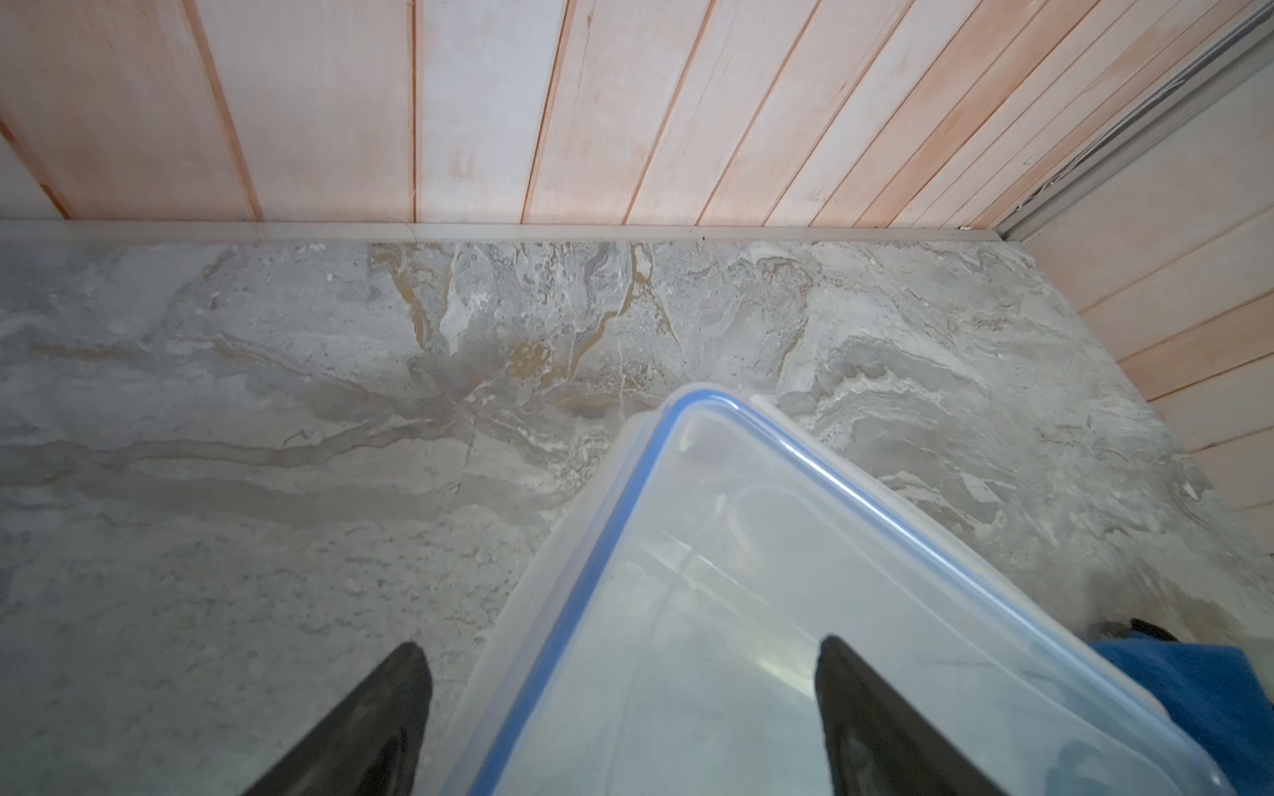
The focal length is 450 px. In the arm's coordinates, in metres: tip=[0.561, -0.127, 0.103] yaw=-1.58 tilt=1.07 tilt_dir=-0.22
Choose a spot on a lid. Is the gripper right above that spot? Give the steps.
Lid: at (661, 675)
Where the gripper would land: (540, 678)
Error right in the picture ~ 0.049 m
Error up in the picture ~ 0.001 m
Picture right, in the arm's axes = (cos(yaw), sin(yaw)) = (cos(-1.58), sin(-1.58)) = (-0.009, -1.000)
Picture up, in the arm's axes = (-sin(yaw), cos(yaw)) = (1.000, -0.009)
Move = error right * picture right + error up * picture up = 0.049 * (-0.009, -1.000) + 0.001 * (1.000, -0.009) = (0.001, -0.049) m
Target = tip + move = (0.561, -0.127) + (0.001, -0.049) = (0.562, -0.176) m
Distance to move = sqrt(0.001**2 + (-0.049)**2) = 0.049 m
Lined up (within 0.02 m)? 0.049 >= 0.02, so no
